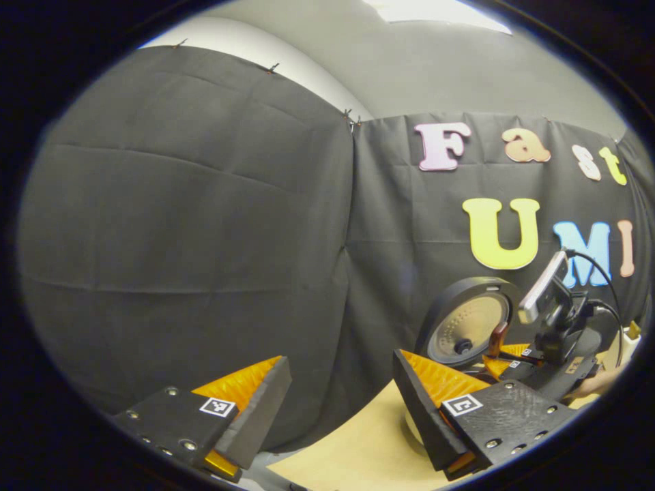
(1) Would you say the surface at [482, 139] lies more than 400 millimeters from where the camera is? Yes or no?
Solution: Yes
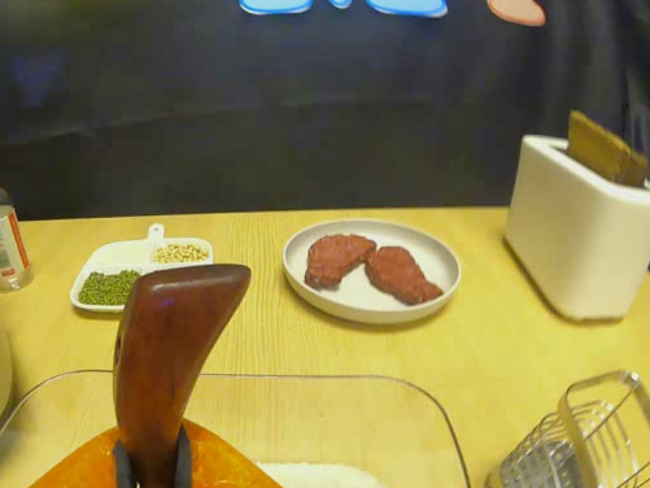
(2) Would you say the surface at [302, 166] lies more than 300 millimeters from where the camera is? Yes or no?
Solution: Yes
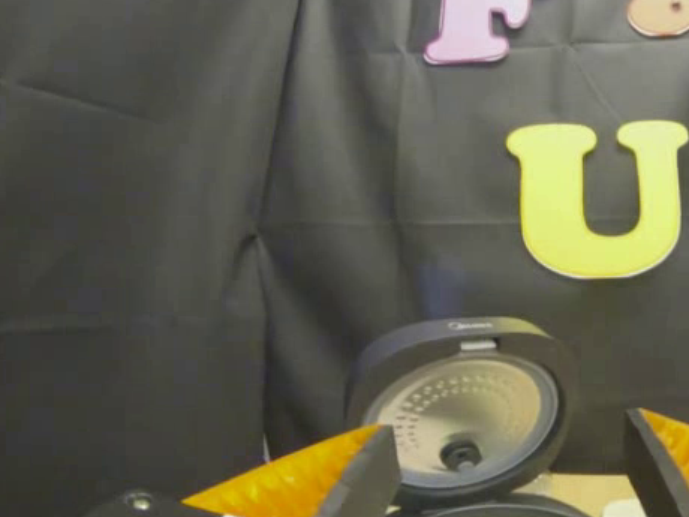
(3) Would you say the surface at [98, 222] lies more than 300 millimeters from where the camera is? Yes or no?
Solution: Yes
